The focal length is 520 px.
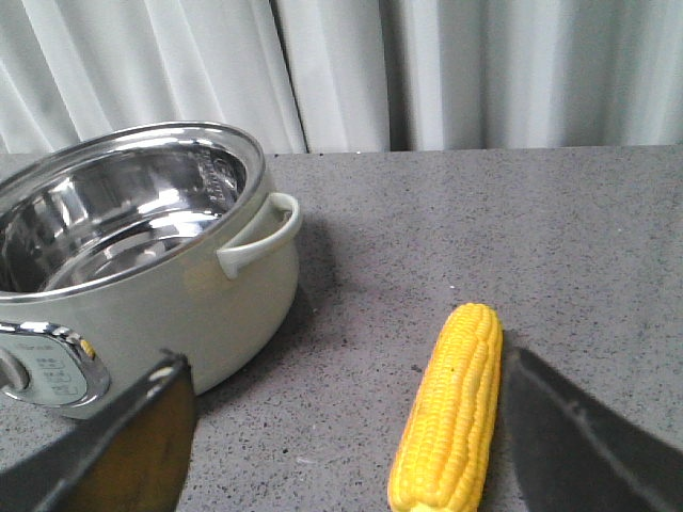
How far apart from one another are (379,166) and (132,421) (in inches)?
22.13

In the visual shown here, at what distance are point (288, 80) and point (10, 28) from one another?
42.5 centimetres

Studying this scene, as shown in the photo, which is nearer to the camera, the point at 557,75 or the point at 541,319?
the point at 541,319

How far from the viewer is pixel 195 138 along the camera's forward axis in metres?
0.46

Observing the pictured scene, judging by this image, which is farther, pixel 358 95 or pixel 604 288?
pixel 358 95

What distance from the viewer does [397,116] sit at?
0.67 metres

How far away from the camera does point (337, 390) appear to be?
0.38 m

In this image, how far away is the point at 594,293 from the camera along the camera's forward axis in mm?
412

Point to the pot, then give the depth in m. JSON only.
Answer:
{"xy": [140, 276], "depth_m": 0.309}

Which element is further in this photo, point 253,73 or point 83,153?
point 253,73

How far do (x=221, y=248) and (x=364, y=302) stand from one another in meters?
0.16

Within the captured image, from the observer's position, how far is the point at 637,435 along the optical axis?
0.08 meters

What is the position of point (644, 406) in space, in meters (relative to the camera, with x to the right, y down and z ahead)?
(0.187, 0.102, 0.331)

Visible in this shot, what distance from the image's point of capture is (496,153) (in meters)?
0.61

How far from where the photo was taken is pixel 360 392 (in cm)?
37.5

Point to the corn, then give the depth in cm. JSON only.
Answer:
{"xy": [454, 411], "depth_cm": 29.7}

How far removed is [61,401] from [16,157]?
680 mm

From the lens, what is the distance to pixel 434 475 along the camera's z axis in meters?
0.27

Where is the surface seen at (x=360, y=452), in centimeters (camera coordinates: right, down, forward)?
(0.9, 13.4, 33.8)
